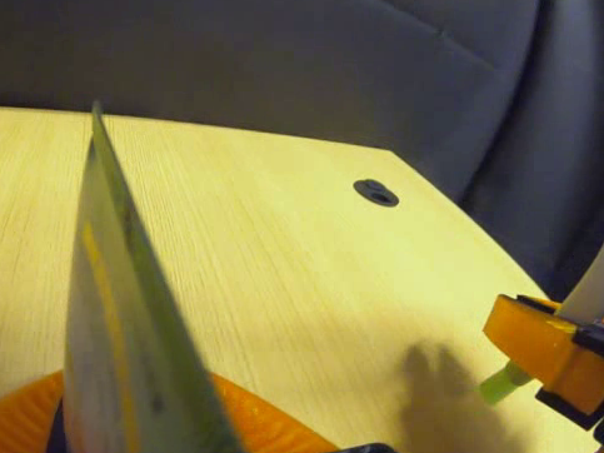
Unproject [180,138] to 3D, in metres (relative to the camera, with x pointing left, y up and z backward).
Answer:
(0.126, 0.107, -0.401)

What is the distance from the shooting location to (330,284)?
0.974ft

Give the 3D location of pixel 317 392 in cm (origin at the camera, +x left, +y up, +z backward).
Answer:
(-1.6, -10.2, -20.8)

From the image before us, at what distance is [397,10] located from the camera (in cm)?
42.3

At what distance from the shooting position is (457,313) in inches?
12.94

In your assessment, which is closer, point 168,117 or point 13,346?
point 13,346

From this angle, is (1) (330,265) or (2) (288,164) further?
(2) (288,164)

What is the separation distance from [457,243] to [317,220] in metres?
0.188

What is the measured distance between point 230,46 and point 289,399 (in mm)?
361

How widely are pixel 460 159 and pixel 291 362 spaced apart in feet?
1.945

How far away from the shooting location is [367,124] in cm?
54.1

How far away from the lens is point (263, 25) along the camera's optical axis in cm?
36.6

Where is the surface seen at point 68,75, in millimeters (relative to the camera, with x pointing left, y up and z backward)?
(227, 177, -328)

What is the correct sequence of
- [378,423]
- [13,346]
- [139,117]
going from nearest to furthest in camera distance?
[13,346]
[378,423]
[139,117]

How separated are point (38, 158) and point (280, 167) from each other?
24.8cm

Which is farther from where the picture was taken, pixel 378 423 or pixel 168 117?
pixel 168 117

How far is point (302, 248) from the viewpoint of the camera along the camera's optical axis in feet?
1.053

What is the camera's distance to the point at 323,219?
37.2cm

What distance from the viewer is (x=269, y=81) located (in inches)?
16.68

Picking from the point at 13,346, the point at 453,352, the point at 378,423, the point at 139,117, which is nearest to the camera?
the point at 13,346

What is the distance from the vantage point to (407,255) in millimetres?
379

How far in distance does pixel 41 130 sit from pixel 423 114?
0.515 m

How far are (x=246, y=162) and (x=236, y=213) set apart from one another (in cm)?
10.5
